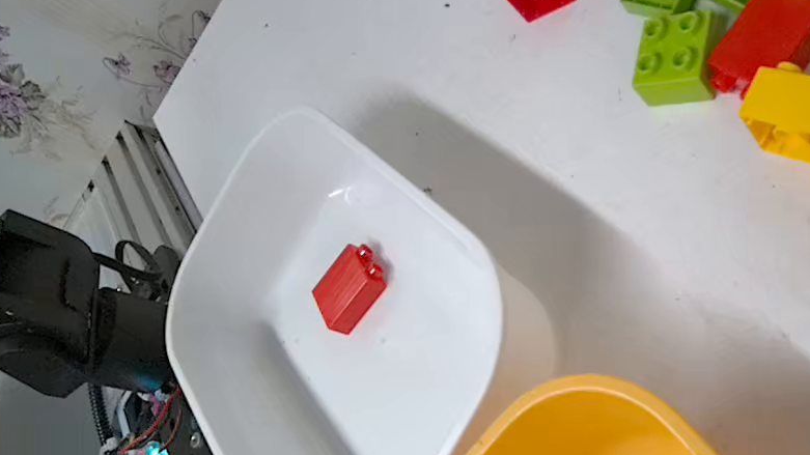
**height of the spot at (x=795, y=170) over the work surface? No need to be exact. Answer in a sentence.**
Measured up from the work surface, the spot at (x=795, y=170) is at 0 cm.

